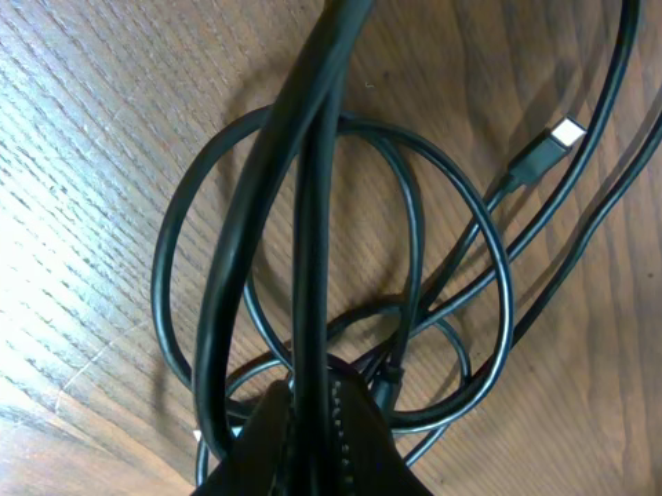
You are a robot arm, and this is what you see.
Q: Depth reading at the spot at pixel (586, 295) (mm)? Just the number.
A: 215
Q: What's the camera depth reading for the spot at pixel (495, 210) (mm)? Just the number.
A: 175
Q: camera to the spot at pixel (259, 252) distance pls
Give it in mm. Just the number.
A: 154
Q: Estimate the real-world distance between the spot at pixel (259, 252) and the spot at pixel (430, 113). Give it in mm. Just the number.
A: 74
Q: What is the distance between the camera and the spot at pixel (430, 113) (mm)? Just the number.
A: 148
Q: For this image, determine the depth of the spot at pixel (7, 312). Give it in mm. Just the number.
A: 137
Q: Where along the depth axis is the spot at pixel (123, 117), counting from the camera (mm)? Just the number.
A: 122
